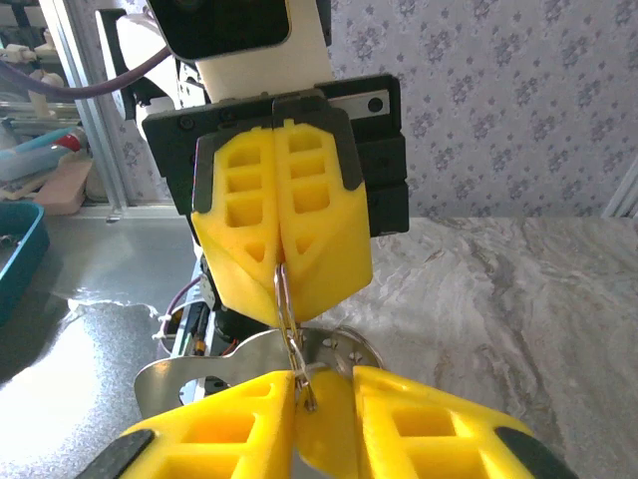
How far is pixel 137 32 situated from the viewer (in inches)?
15.15

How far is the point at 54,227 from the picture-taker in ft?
2.219

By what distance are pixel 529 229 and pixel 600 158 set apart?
0.214 meters

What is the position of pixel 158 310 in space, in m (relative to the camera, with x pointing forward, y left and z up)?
(0.536, 0.224, -0.098)

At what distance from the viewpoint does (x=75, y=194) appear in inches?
28.15

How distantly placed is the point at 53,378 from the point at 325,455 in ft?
1.601

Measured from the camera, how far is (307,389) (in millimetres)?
95

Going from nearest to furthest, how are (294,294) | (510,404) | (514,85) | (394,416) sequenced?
(394,416) → (294,294) → (510,404) → (514,85)

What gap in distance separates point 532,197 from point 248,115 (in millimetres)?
811

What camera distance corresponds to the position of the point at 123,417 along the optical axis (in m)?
0.419

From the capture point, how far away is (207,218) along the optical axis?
10.9 cm

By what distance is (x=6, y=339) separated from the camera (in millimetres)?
487

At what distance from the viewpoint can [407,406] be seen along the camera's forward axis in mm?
72

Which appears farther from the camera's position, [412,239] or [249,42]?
[412,239]

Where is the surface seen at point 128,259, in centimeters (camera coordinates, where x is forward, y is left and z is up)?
(61.4, 30.5, -3.2)

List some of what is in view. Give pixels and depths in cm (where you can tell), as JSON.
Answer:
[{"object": "keyring", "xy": [286, 300]}, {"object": "key", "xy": [297, 357], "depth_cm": 9.9}, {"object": "flat silvery plate", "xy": [260, 353], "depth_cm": 12.8}]

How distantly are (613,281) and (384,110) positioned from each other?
65.6cm

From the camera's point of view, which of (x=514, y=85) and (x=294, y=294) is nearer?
(x=294, y=294)
